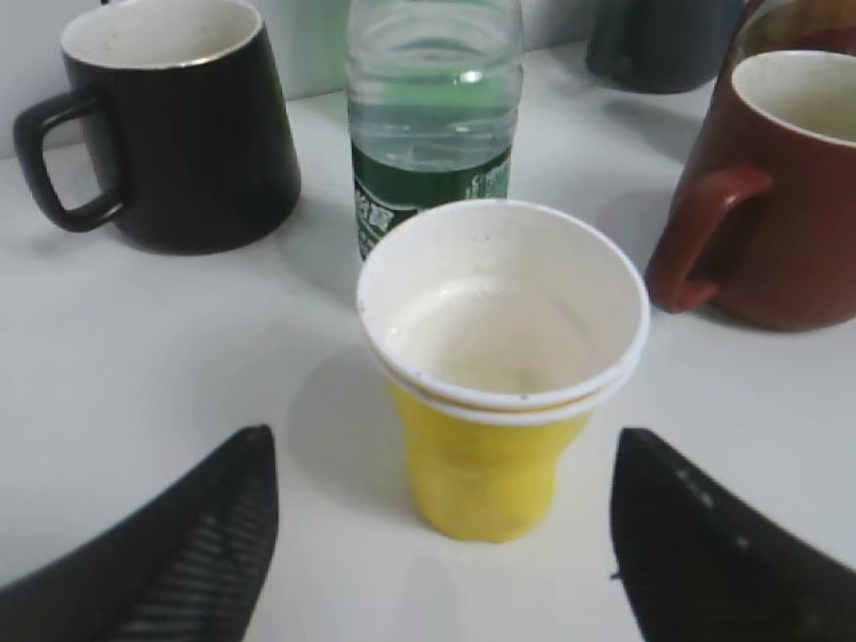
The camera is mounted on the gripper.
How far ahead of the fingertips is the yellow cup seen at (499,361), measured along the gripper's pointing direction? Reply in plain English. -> Looking down the gripper's axis, the fingertips are behind the yellow cup seen at (499,361) by 0.076 metres.
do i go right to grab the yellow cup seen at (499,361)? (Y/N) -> Y
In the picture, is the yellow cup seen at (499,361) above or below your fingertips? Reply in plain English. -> In the picture, the yellow cup seen at (499,361) is above the fingertips.
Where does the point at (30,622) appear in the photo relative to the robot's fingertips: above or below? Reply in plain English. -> In the photo, the point at (30,622) is below the robot's fingertips.
